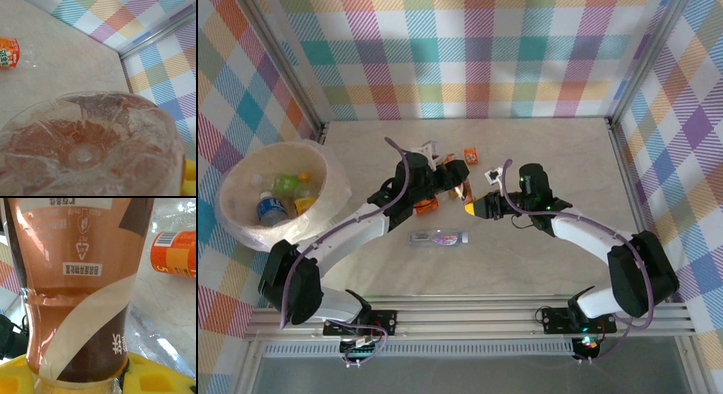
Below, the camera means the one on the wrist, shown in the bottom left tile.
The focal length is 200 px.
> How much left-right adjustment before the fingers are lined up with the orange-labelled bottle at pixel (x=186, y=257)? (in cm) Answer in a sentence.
For the fingers to line up with the orange-labelled bottle at pixel (x=186, y=257), the hand should shift 12.8 cm right.
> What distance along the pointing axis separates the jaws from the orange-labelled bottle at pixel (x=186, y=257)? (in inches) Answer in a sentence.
The approach depth from the fingertips to the orange-labelled bottle at pixel (x=186, y=257) is about 6.3 in.
